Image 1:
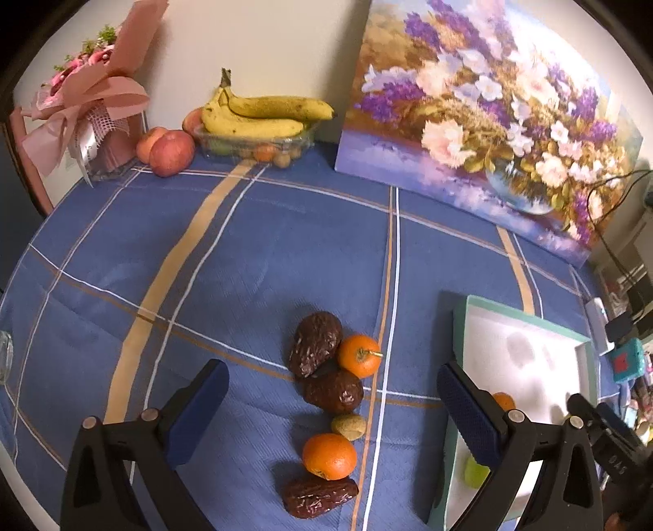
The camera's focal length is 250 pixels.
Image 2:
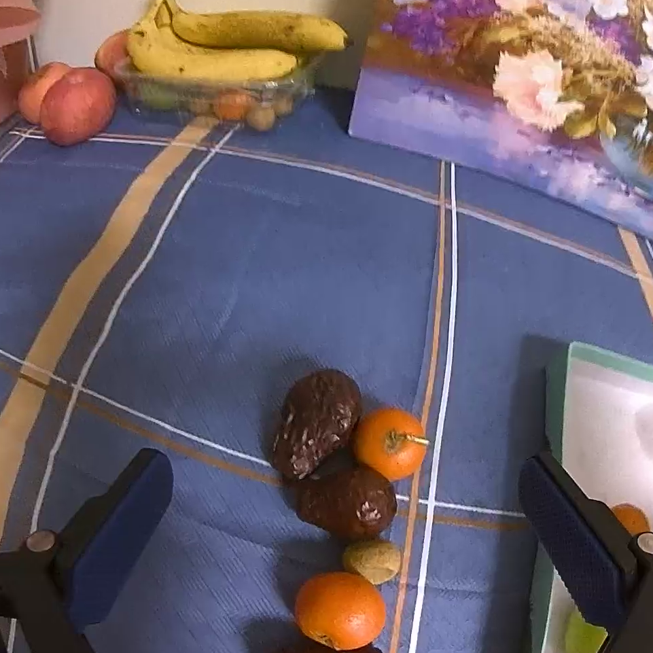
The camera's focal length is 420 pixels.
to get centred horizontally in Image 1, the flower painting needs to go left.
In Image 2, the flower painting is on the right.
